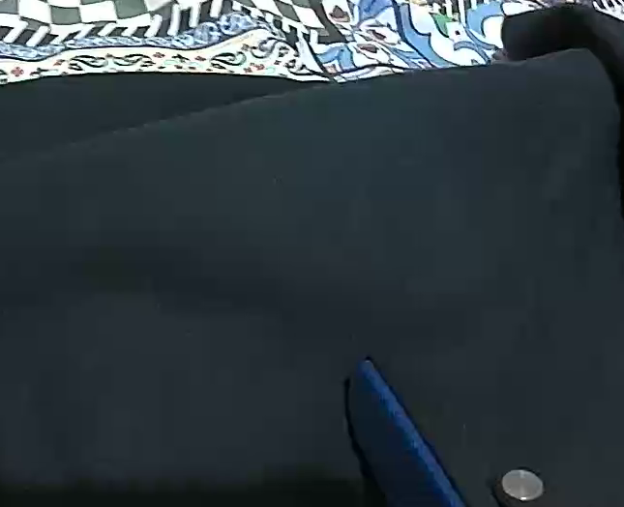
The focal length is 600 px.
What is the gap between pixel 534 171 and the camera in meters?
0.164

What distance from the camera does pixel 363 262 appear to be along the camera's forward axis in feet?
0.448

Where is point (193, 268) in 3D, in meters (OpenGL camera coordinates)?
(-0.025, -0.003, -0.125)

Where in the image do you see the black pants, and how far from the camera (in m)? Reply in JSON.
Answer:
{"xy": [236, 239], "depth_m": 0.129}

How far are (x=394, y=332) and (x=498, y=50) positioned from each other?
26.2cm

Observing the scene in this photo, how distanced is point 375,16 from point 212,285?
0.224m

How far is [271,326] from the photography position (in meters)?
0.128

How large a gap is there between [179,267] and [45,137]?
0.200 ft

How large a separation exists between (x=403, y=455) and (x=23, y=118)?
0.442 ft

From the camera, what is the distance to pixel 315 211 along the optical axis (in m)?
0.137

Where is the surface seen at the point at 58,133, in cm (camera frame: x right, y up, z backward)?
(-6.9, 3.3, -15.0)

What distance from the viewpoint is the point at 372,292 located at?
5.33 inches

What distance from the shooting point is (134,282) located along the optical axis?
123 millimetres

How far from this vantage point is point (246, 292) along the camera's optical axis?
12.7 centimetres

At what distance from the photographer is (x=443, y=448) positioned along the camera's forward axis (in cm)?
9.2
